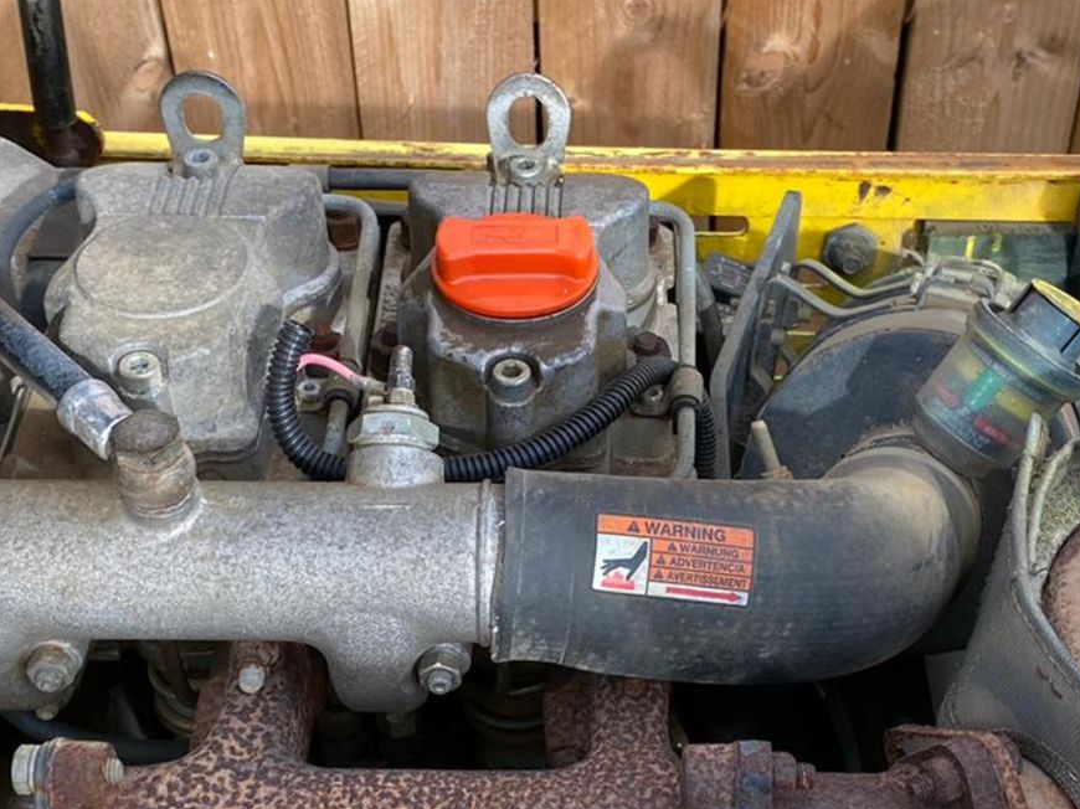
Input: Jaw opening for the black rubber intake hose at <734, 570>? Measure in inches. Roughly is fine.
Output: 3 in or so.
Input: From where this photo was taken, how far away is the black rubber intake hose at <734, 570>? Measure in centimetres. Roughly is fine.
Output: Close to 87 cm.
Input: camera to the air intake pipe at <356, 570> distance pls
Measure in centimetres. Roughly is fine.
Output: Its depth is about 86 cm.
